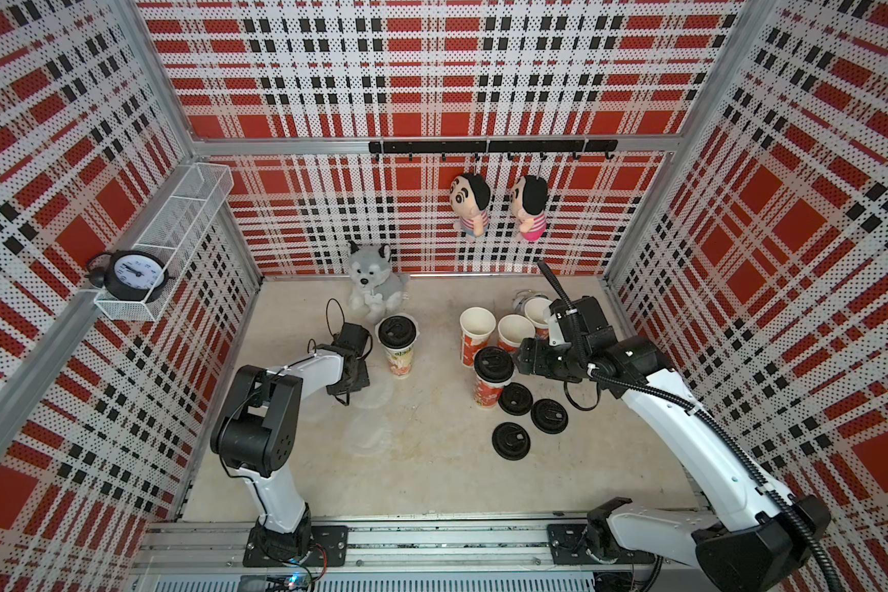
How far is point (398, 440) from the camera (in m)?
0.886
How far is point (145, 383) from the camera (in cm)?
77.5
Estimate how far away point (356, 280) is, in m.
1.020
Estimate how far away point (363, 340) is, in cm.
83.7
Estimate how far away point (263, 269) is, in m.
1.260
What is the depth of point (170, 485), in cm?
84.6
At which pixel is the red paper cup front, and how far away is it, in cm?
(486, 393), 86.8 cm
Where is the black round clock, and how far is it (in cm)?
(133, 276), 65.3 cm
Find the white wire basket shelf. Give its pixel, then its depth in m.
(143, 283), 0.654 m
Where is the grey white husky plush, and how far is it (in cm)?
(376, 288), 104.4 cm
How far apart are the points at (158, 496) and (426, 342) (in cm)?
72.4
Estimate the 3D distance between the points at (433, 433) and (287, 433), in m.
0.468
